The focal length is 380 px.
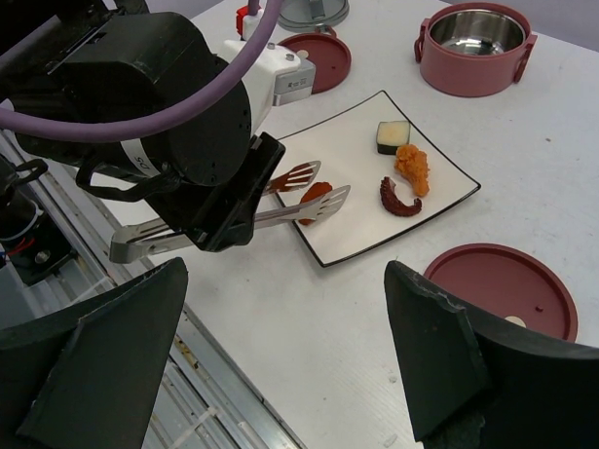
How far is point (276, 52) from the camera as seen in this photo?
0.259 metres

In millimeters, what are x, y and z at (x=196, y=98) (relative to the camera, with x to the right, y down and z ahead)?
(-40, -49, 147)

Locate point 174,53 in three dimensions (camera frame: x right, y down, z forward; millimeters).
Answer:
(-48, -65, 145)

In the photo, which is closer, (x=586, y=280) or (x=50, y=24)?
(x=50, y=24)

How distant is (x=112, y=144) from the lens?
0.173m

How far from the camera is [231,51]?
0.261 metres

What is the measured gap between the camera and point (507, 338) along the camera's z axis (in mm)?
74

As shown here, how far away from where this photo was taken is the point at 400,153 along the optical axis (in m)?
0.472

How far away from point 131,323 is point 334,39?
66.6cm

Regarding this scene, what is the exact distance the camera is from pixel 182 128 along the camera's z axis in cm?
15.7

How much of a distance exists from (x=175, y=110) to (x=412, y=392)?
12.7 centimetres

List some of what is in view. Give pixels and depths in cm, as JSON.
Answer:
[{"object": "glossy white square plate", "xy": [364, 226], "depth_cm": 45.3}]

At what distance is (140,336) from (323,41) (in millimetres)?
669

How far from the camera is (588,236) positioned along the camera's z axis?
1.378 ft

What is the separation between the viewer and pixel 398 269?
132 mm

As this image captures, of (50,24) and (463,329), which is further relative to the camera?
(50,24)

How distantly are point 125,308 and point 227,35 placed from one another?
30.29 inches

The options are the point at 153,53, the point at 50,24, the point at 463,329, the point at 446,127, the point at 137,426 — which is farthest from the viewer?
the point at 446,127
